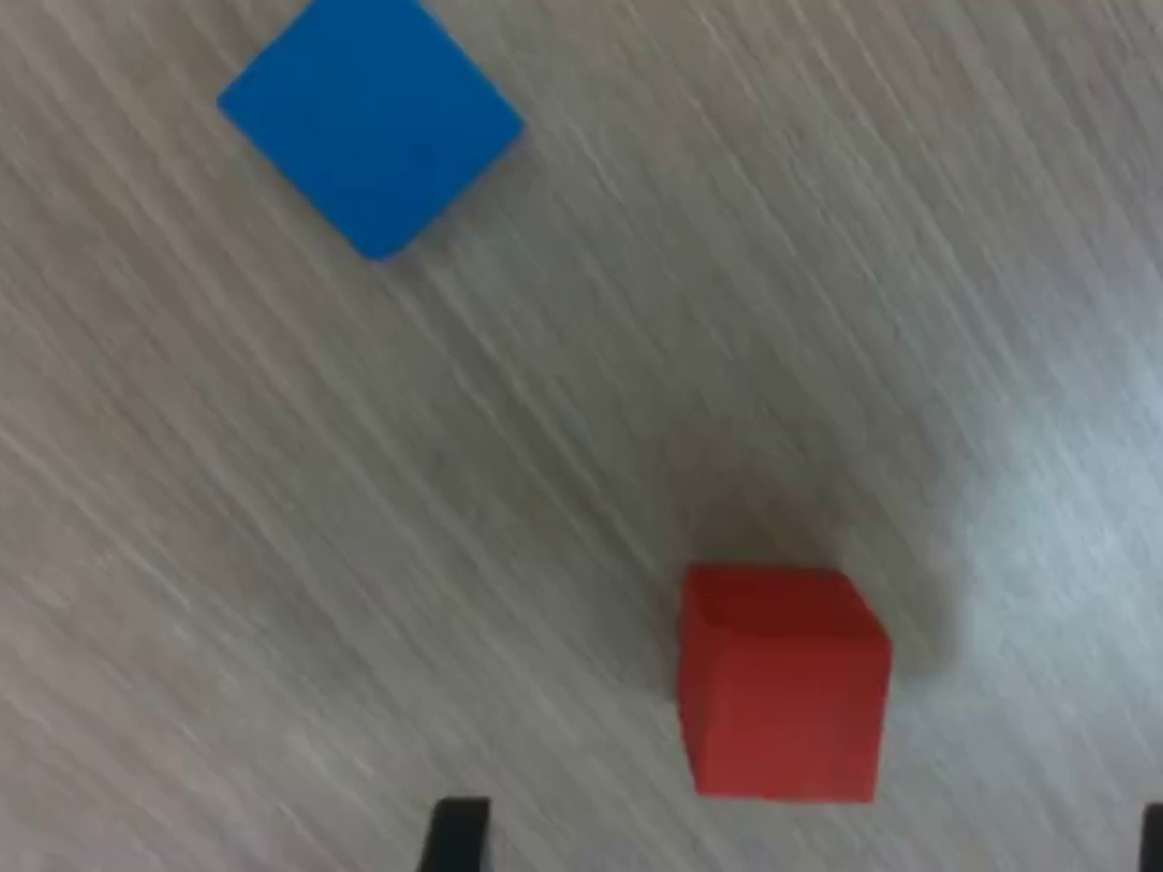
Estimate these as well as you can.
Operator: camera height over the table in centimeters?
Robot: It's 16.1 cm up.
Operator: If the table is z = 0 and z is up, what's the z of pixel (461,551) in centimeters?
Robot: It's 0.0 cm up.
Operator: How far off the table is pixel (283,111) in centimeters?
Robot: Its height is 2.6 cm.
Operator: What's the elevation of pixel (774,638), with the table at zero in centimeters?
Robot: Its height is 2.7 cm.
